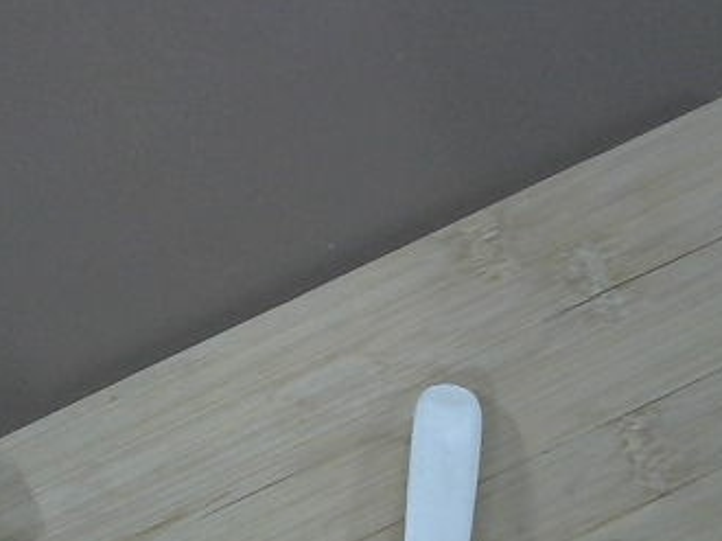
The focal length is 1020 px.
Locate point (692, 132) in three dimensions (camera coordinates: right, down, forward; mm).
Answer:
(87, -36, 272)

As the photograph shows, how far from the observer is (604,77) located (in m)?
0.289

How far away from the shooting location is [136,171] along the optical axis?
0.290m

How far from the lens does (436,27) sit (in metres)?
0.294

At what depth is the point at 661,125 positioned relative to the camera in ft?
0.937

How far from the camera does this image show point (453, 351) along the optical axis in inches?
10.37

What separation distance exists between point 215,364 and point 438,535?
0.073 metres

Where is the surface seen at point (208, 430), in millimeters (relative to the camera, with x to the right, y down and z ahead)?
(-39, 41, 262)

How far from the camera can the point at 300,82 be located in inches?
11.53

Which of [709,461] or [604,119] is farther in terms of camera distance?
[604,119]

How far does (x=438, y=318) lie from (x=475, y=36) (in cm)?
8.4

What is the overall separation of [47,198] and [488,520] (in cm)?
15.1

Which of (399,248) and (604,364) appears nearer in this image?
(604,364)

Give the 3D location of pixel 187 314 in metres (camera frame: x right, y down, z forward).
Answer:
(-0.048, 0.012, 0.282)

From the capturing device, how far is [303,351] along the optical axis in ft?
0.868

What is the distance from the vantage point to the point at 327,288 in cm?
26.8

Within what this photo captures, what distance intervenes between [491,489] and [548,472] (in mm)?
15

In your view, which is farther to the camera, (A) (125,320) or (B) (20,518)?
(A) (125,320)

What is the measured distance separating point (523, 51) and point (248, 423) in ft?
0.423

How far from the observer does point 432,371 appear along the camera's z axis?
0.263 meters

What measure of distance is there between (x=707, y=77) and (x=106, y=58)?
169mm
